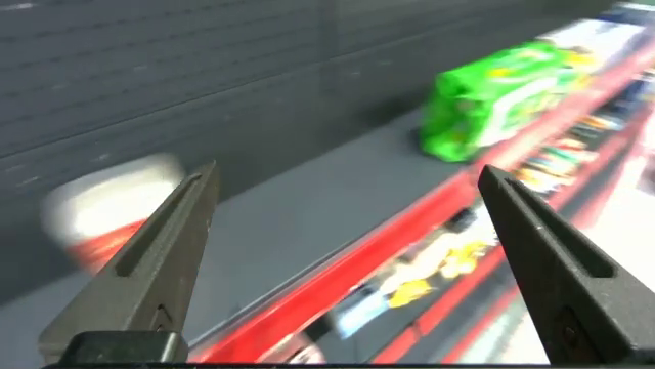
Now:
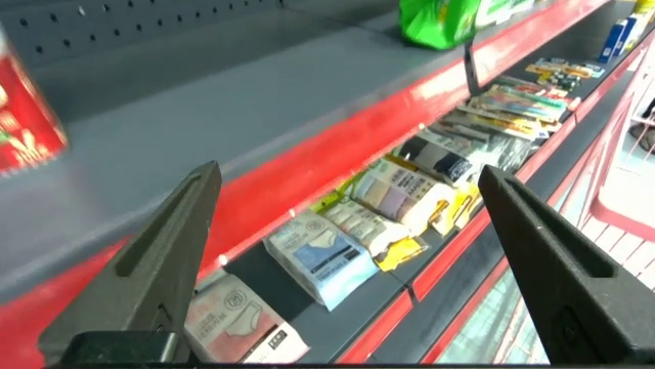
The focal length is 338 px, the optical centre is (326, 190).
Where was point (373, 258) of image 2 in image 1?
[384, 296]
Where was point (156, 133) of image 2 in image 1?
[246, 234]
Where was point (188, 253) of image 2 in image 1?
on the gripper
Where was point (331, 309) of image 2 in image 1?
[347, 336]
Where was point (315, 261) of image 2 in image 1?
hidden
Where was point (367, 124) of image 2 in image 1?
[393, 234]
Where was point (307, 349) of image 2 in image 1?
out of view
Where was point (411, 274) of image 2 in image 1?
[418, 311]
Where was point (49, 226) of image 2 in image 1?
[193, 310]
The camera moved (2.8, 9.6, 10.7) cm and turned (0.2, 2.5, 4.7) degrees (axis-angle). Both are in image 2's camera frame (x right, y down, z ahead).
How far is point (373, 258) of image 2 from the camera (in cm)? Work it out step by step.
Match in image 1: (384, 296)
Lens distortion: small
Without the rotation = (384, 296) rotated by (-0.2, -2.5, -4.7) degrees = (377, 292)
Disparity in y = 292 - 258 = 34 px
Pixels from centre = 292 - 190 = 102 px
Depth = (focal length · move down - pixels from centre · move ahead) / disparity = (338 · 9.6 - 102 · 10.7) / 34 = (3244.8 - 1091.4) / 34 = 2153.4 / 34 = 63.3 cm
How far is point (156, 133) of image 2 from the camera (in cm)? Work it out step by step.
Match in image 1: (246, 234)
Lens distortion: small
Without the rotation = (246, 234) rotated by (-0.2, -2.5, -4.7) degrees = (234, 243)
Disparity in y = 243 - 133 = 110 px
Pixels from centre = 243 - 190 = 53 px
Depth = (focal length · move down - pixels from centre · move ahead) / disparity = (338 · 9.6 - 53 · 10.7) / 110 = (3244.8 - 567.1) / 110 = 2677.7 / 110 = 24.3 cm
